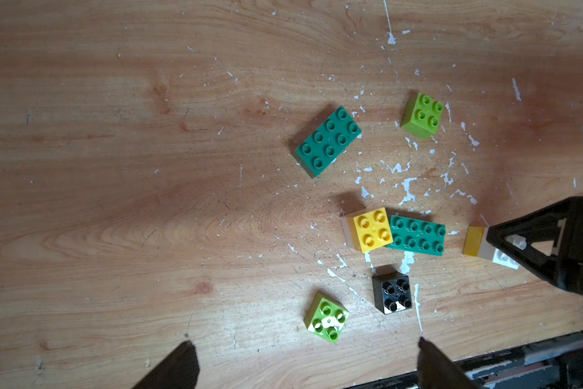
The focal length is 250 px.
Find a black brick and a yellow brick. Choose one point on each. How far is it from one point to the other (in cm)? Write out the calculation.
Black brick: pixel (391, 293), depth ≈ 24.4 cm
Yellow brick: pixel (371, 229), depth ≈ 22.3 cm
Offset in the image plane ≈ 6.5 cm
Depth offset = 24.4 - 22.3 = 2.1 cm
Straight-line distance = sqrt(offset in the image plane^2 + depth offset^2) = sqrt(6.5^2 + 2.1^2) = 6.8 cm
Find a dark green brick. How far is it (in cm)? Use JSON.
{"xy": [417, 235], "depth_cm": 25.4}
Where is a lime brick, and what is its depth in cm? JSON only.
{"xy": [326, 316], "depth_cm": 23.0}
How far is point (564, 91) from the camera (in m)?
0.32
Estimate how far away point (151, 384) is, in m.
0.07
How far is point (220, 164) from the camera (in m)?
0.24
